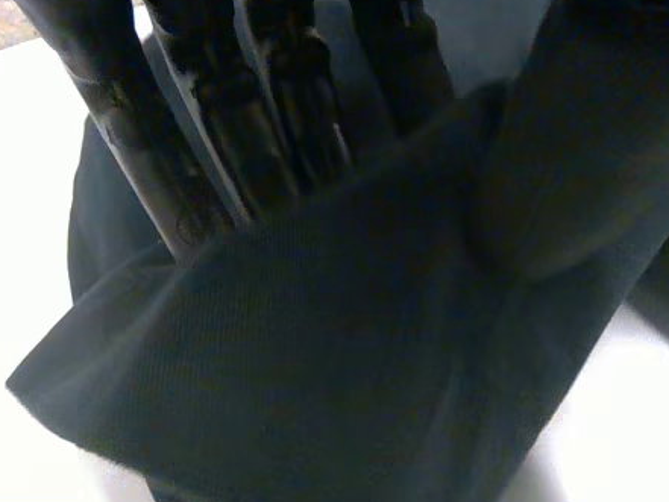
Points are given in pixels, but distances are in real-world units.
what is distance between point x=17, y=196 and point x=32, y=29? approx. 31.1 cm
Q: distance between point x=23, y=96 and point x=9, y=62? approx. 9.4 cm
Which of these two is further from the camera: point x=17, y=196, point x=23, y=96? point x=23, y=96
